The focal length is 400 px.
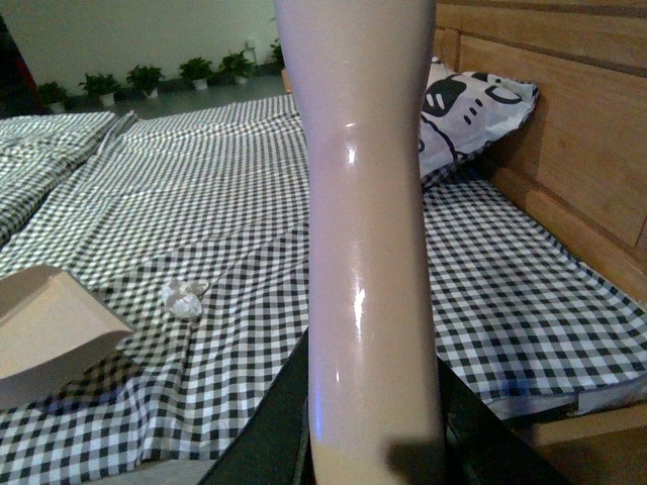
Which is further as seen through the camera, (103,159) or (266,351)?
(103,159)

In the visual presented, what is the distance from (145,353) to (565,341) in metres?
0.54

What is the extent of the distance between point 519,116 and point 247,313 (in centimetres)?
58.2

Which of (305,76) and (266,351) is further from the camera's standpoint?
(266,351)

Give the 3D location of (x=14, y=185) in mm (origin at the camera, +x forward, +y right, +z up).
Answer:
(987, -763, 154)

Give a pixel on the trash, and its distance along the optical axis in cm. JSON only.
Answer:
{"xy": [183, 297], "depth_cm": 59.3}

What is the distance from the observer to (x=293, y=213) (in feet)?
2.68

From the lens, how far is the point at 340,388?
70mm

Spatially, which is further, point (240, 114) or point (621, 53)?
point (240, 114)

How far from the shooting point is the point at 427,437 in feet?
0.22

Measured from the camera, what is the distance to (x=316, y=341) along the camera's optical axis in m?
0.08

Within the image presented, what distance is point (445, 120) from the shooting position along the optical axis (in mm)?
765

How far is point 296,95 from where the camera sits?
0.10 metres

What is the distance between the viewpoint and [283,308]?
582mm

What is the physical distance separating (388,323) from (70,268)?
0.83m

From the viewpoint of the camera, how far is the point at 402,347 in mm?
72

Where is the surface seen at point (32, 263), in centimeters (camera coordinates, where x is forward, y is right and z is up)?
(78.5, -57.1, -3.1)

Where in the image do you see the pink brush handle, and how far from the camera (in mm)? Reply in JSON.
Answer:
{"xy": [366, 202], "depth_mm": 81}

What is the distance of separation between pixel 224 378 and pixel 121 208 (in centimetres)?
62.5
